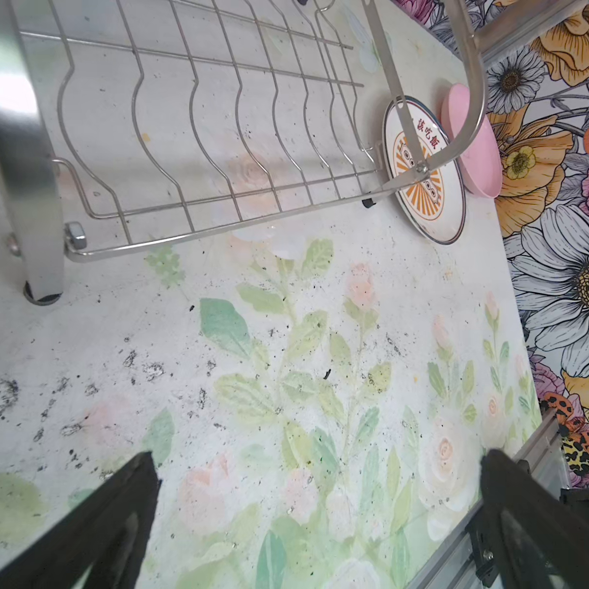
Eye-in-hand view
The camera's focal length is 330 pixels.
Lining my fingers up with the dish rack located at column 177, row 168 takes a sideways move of one hundred two millimetres to the left.
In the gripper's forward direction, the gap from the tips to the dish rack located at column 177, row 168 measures one hundred ninety-two millimetres.
